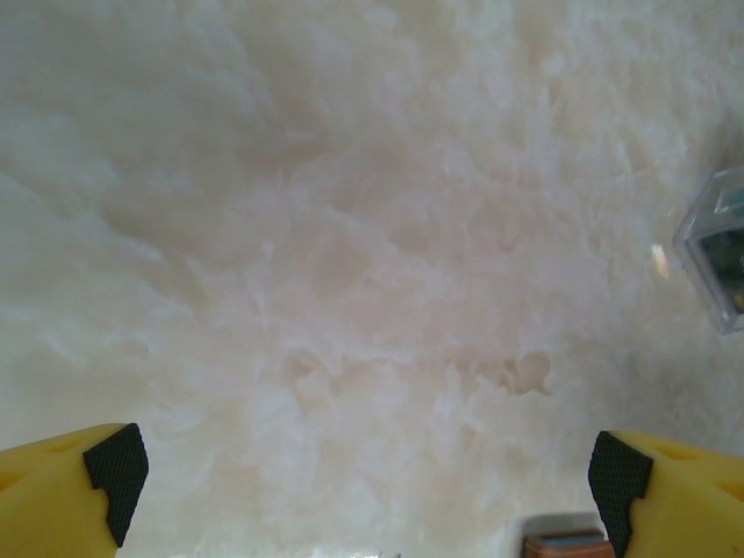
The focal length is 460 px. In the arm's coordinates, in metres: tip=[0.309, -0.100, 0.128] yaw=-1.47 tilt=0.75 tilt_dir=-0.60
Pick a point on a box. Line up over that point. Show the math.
Box: at (721, 250)
Spot straight below the gripper: (227, 385)
Offset right in the picture: about 0.385 m
Offset up in the picture: about 0.089 m
Picture right, in the arm's axes = (cos(yaw), sin(yaw)) = (cos(-1.47), sin(-1.47)) = (0.101, -0.995)
Picture up, in the arm's axes = (-sin(yaw), cos(yaw)) = (0.995, 0.101)
Move = offset right * picture right + offset up * picture up = 0.385 * (0.101, -0.995) + 0.089 * (0.995, 0.101) = (0.127, -0.374) m
New position = tip + move = (0.309, -0.100) + (0.127, -0.374) = (0.436, -0.474) m
Distance to move = sqrt(0.127^2 + (-0.374)^2) = 0.395 m
Lined up before moving (within 0.02 m)? 0.395 >= 0.02, so no
